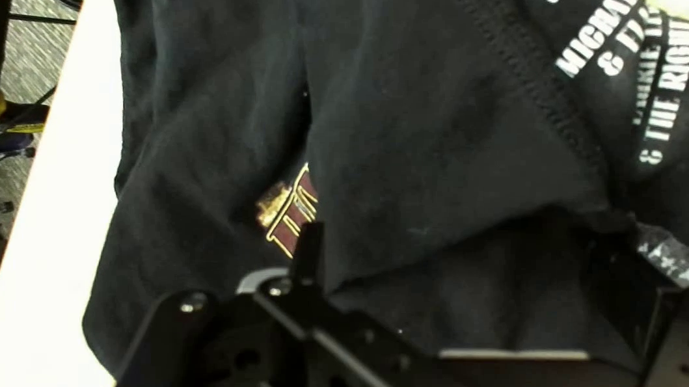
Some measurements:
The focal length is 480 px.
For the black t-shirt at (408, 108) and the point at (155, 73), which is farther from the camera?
the point at (155, 73)
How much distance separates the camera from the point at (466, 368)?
~3.6 in
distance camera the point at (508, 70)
~5.6 in
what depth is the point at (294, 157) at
~8.8 in
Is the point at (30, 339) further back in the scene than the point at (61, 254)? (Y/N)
Y
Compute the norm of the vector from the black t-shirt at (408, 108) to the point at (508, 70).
~1.3 in
